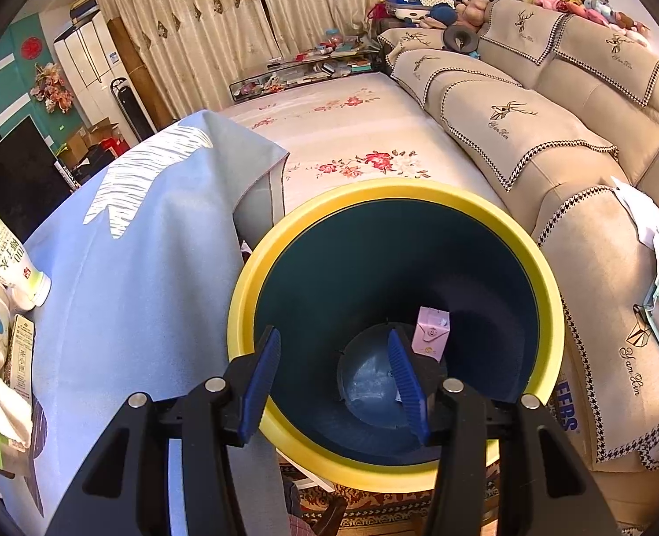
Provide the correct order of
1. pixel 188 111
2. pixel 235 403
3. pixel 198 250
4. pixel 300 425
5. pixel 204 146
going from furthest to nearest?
pixel 188 111, pixel 204 146, pixel 198 250, pixel 300 425, pixel 235 403

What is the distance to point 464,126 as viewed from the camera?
83.5cm

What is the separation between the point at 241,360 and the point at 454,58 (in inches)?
65.51

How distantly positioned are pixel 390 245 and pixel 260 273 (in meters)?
0.128

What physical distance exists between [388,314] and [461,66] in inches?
52.94

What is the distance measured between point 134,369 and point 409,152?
1.147 metres

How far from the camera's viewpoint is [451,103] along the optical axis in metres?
0.882

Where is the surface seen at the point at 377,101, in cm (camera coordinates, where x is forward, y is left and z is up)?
(139.8, -28.9, 100.9)

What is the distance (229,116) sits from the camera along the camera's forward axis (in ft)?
5.813

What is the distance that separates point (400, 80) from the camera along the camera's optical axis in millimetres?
1366

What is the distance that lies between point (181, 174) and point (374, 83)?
1901 millimetres

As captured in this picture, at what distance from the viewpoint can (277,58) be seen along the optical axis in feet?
6.379

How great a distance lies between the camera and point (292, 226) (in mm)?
219

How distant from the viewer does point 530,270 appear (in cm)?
16.0

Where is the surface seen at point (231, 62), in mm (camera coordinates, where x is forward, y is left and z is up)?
(1862, 919, 1910)

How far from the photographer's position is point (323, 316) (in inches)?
11.60

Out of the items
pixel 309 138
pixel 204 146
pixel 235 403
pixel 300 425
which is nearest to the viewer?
pixel 235 403

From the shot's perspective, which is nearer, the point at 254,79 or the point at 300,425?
the point at 300,425

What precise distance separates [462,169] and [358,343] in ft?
2.861

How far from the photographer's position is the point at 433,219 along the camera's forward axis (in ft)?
0.744

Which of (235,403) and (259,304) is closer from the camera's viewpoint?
(235,403)

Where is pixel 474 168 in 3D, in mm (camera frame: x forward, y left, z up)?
(904, -569, 389)

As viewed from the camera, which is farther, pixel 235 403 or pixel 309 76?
pixel 309 76
